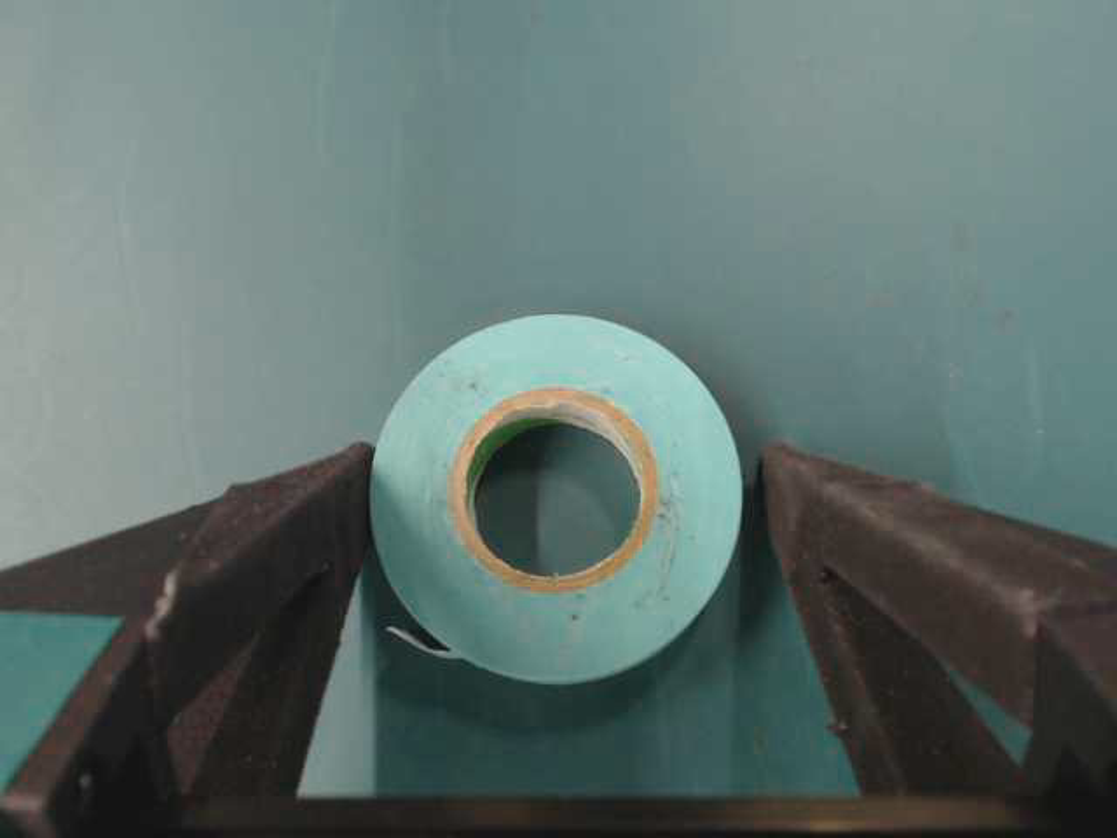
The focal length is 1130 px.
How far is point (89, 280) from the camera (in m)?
0.187
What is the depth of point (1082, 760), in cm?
8.4
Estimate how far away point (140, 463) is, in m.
0.178
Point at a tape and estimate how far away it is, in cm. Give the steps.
Position in the image: (587, 374)
Opposite edges: (556, 315), (556, 683)
Size in pixels = 683 − 315 = 368 px
Physical size ≈ 5.3 cm
Distance = focal length × physical size ÷ size in pixels = 1130 × 5.3 ÷ 368 = 16.3 cm
